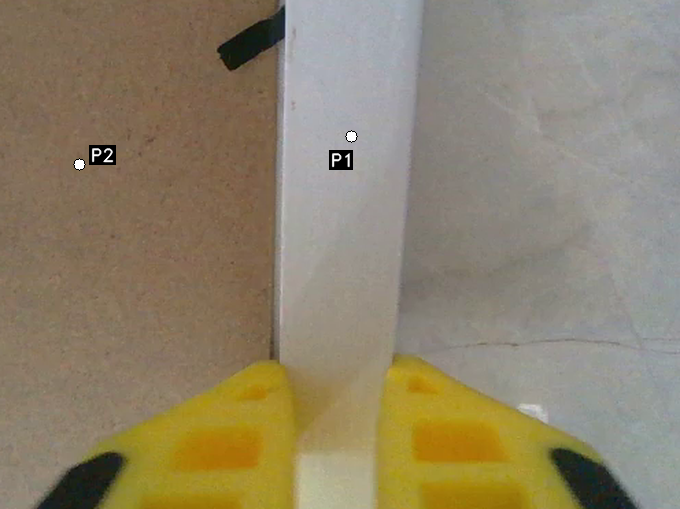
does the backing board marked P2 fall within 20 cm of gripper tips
Yes
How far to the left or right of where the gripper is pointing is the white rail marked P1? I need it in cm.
Right: 0.4 cm
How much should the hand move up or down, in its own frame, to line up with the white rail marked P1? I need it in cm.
Up: 4.3 cm
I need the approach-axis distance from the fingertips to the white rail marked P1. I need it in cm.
1.2 cm
